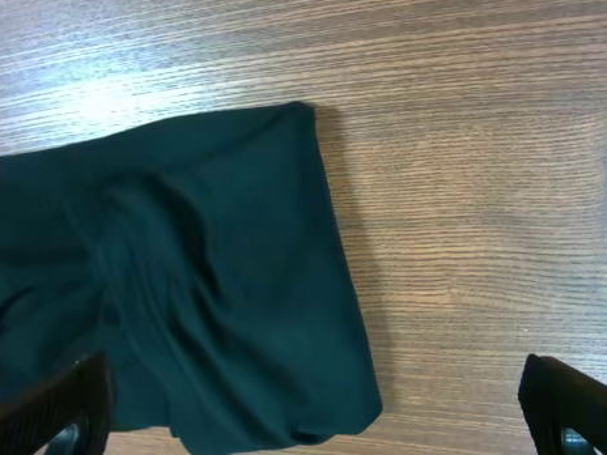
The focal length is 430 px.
Query: What lateral correction lines the TCP up with the dark fabric seen at (138, 245)? No need to be exact. Tell me briefly.
Result: Best guess: 12 centimetres to the left.
Query: Give the depth of the dark fabric seen at (138, 245) relative to the camera. No need to be exact. Tell me briefly.
Result: It's roughly 26 centimetres from the lens.
